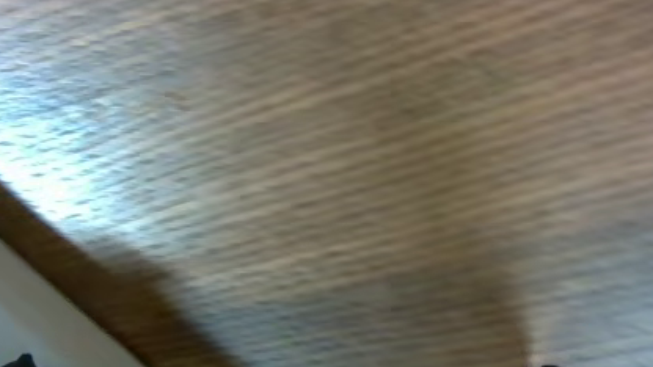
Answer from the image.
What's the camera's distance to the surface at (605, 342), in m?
about 0.100 m
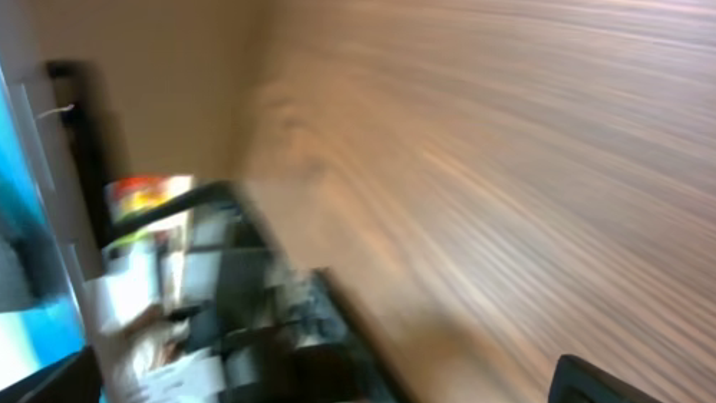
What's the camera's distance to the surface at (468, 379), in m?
about 0.382 m
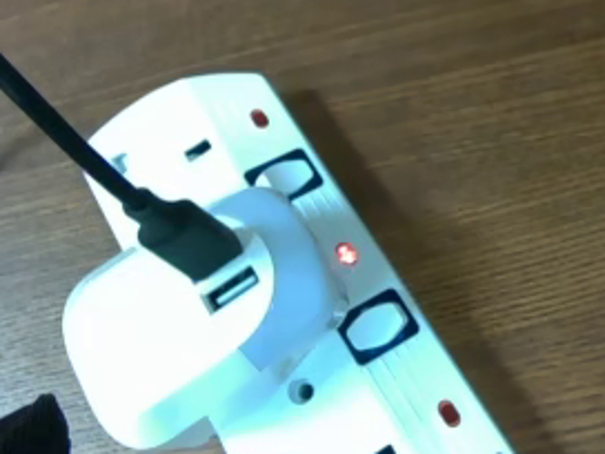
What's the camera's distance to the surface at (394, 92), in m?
about 0.248 m
